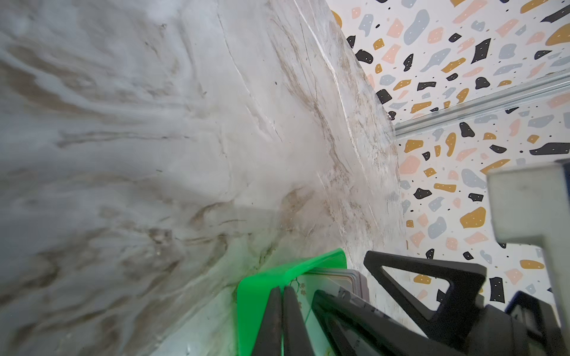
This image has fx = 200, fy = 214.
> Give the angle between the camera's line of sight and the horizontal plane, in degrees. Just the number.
39
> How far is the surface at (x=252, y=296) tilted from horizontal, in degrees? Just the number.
87
